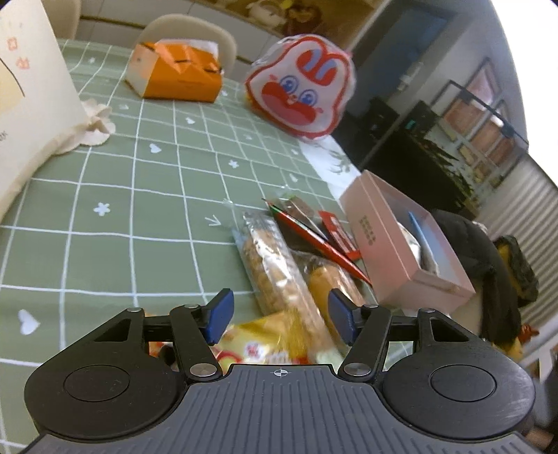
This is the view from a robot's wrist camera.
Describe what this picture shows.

A black gripper reaches over a table with a dark green checked cloth, where wrapped snacks, a pink box, an orange box and a red-and-white bag are laid out.

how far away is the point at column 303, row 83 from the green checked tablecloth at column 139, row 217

about 16.3 in

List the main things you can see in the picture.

Checked cloth, snack packets, pink box, orange box, red-and-white bag, chairs, black gripper

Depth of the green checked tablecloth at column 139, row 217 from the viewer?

about 7.4 in

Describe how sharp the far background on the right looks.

Blurry and out of focus

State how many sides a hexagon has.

A hexagon has six sides.

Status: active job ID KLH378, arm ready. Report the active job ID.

KLH378

